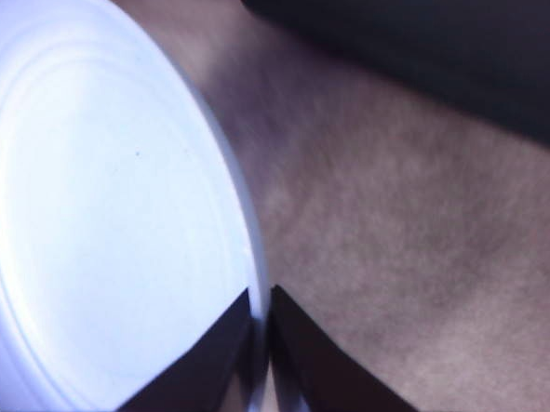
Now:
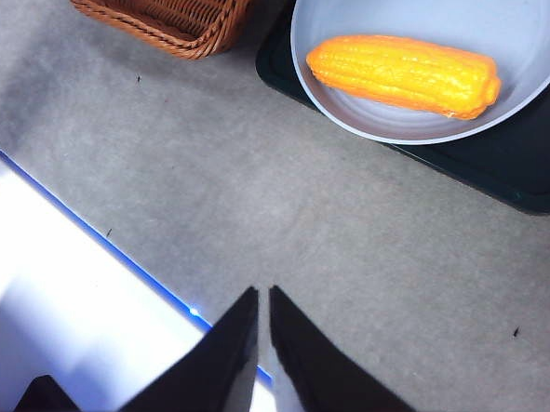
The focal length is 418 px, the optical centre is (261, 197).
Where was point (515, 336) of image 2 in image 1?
out of view
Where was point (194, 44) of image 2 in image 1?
out of view
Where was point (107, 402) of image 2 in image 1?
out of view
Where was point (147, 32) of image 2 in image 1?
out of view
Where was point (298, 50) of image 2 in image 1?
out of view
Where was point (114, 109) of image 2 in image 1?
hidden
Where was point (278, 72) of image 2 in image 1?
out of view
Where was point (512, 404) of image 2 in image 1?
out of view
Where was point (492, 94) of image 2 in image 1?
out of view
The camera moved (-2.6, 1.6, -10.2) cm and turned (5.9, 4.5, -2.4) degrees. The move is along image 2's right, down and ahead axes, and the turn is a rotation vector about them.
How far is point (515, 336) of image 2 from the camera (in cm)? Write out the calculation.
Match in image 1: out of view, so can't triangulate
Depth ≈ 27.1 cm
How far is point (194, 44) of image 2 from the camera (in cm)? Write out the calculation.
Match in image 1: out of view, so can't triangulate
Depth ≈ 33.2 cm
